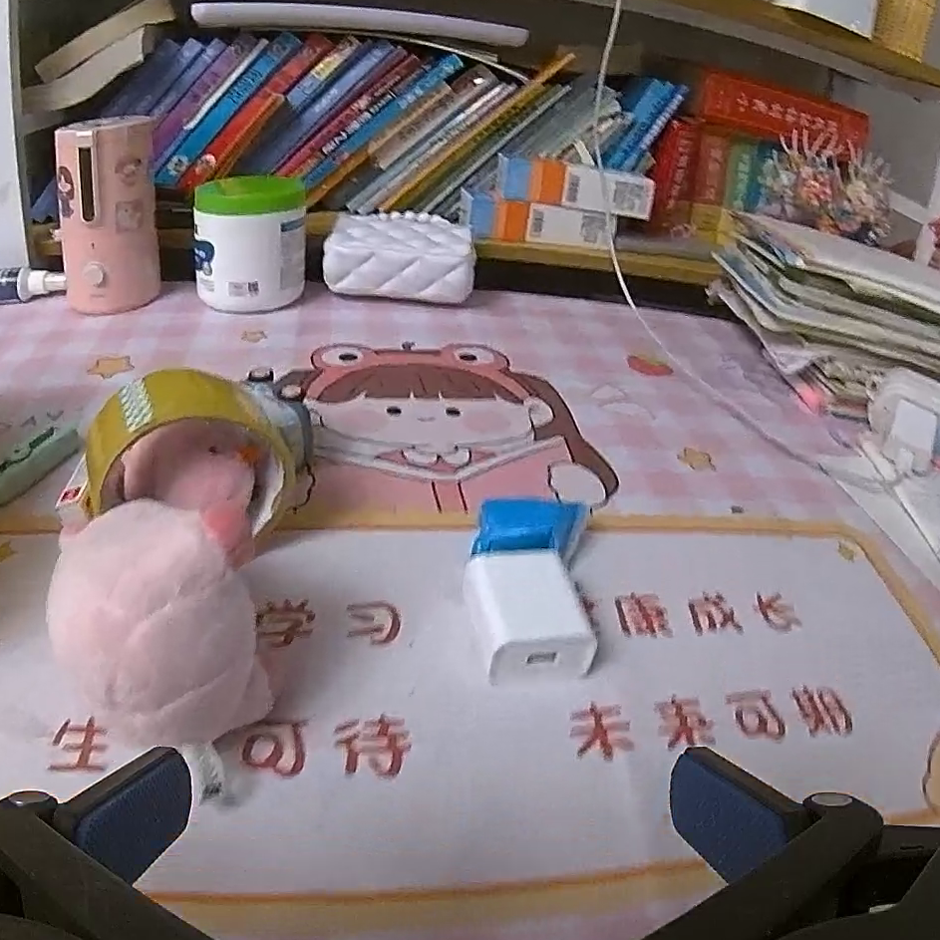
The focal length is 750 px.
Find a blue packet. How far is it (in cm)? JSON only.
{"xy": [528, 523], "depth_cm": 33.9}
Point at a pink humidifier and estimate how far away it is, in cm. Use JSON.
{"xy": [105, 213], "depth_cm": 50.3}
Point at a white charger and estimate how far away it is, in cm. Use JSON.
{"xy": [528, 629], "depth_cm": 28.5}
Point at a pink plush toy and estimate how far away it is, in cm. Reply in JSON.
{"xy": [154, 629], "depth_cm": 21.5}
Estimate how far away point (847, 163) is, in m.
0.622
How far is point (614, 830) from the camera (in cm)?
24.8
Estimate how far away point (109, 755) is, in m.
0.252
